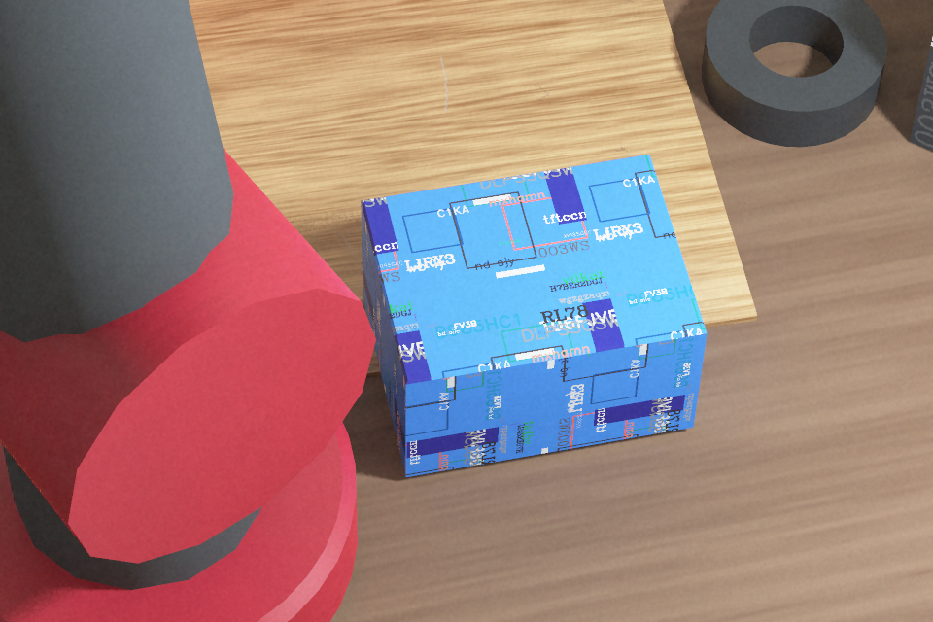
the box near (531,314) camera distance: 89 centimeters
camera-nearest of the point at (230,71) and the point at (57,89): The point at (57,89)
lens-to-point at (3,425) distance: 76 centimeters
depth to the point at (377,358): 94 centimeters
